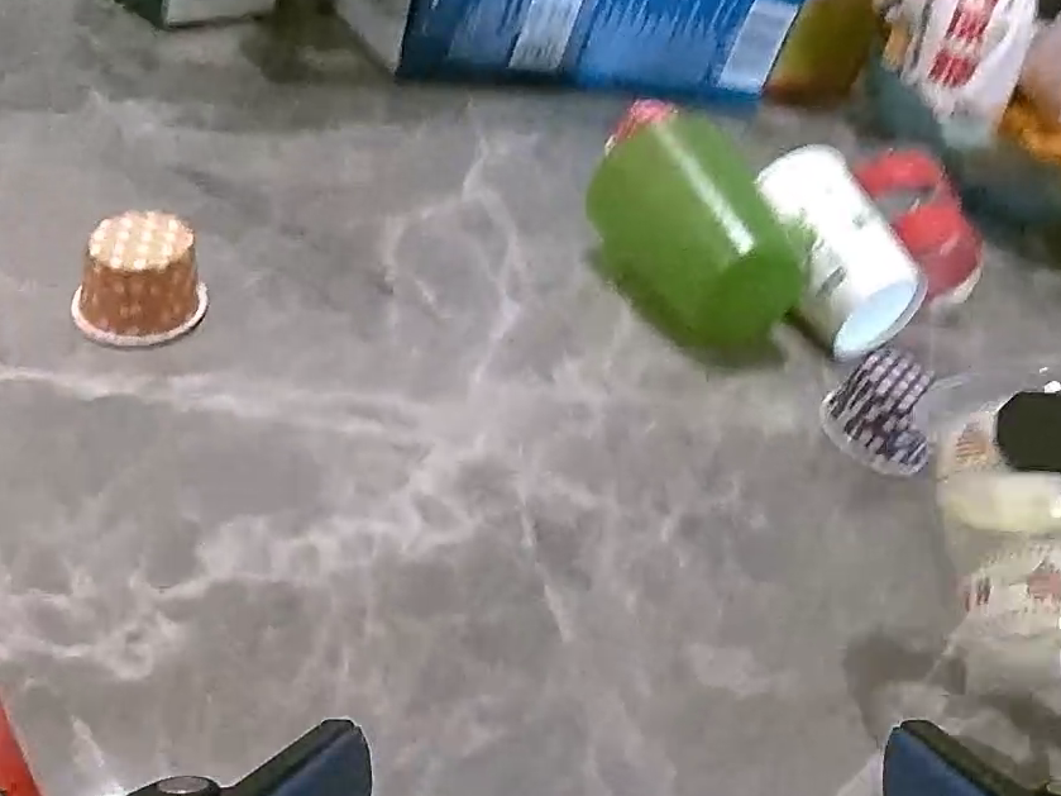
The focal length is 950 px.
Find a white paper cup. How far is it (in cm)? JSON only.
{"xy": [866, 286], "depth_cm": 39.4}
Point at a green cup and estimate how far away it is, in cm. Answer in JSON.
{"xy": [684, 224], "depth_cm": 36.5}
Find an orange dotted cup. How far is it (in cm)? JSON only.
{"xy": [143, 292], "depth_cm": 27.3}
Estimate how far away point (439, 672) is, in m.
0.237
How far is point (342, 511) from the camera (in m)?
0.263
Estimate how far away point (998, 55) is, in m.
0.591
